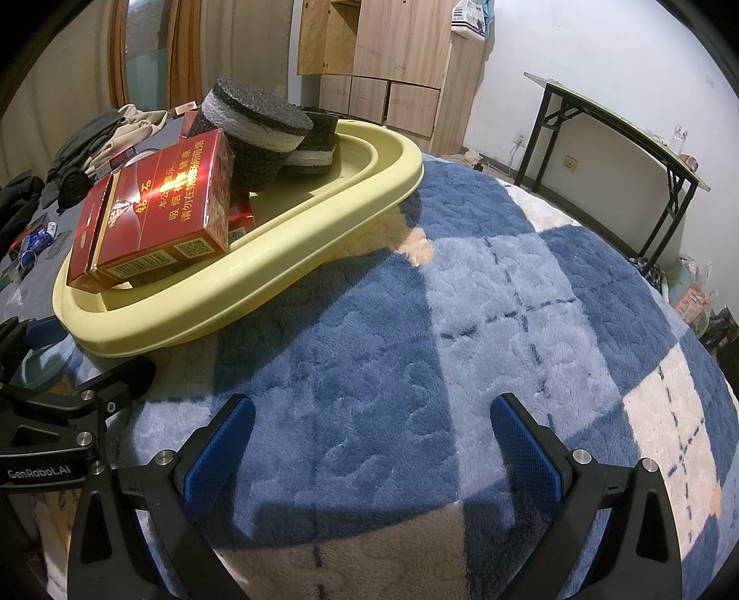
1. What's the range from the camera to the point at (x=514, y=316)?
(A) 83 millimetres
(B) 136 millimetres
(B)
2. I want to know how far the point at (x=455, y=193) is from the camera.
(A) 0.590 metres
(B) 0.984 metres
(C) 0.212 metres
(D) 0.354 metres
(C)
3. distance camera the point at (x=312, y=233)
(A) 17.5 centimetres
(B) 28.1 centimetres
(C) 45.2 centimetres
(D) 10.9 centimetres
(D)
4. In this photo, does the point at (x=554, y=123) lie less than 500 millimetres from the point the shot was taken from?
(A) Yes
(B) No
(B)
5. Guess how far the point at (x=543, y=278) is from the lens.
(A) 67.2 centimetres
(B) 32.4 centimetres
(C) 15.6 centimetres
(C)
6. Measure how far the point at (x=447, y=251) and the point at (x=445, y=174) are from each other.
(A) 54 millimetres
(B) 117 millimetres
(B)
